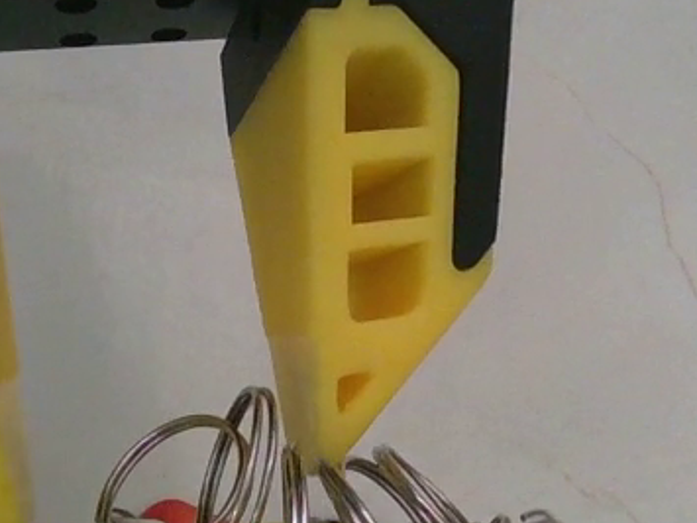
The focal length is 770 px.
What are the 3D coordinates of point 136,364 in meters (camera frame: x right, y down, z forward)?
(-0.071, 0.035, 0.254)

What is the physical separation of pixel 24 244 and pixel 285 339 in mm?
178

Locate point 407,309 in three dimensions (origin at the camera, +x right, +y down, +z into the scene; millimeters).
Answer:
(8, 6, 102)

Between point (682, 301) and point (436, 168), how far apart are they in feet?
0.93

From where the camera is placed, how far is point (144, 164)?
11.18 inches

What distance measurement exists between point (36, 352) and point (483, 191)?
190 mm

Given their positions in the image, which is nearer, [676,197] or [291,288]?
[291,288]

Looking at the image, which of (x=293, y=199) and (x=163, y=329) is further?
(x=163, y=329)

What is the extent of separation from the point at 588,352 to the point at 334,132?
9.89 inches

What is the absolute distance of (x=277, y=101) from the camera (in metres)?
0.10

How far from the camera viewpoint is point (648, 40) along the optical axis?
0.40 meters

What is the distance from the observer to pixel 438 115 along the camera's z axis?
0.314 ft

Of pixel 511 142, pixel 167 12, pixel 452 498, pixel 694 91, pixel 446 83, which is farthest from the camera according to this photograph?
pixel 694 91

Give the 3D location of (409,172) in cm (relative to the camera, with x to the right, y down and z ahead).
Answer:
(0.8, -1.1, 10.0)

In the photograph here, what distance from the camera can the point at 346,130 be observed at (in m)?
0.10

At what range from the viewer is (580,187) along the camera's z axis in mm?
350

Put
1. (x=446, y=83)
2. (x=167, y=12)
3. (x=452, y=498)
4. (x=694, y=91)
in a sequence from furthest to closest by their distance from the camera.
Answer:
(x=694, y=91) > (x=452, y=498) > (x=167, y=12) > (x=446, y=83)

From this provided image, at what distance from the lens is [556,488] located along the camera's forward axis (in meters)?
0.29

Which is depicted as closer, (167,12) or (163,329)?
(167,12)

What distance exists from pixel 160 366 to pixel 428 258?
6.96 inches

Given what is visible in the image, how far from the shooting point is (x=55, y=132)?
10.90 inches

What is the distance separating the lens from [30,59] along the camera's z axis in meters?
0.28

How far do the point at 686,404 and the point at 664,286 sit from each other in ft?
0.17
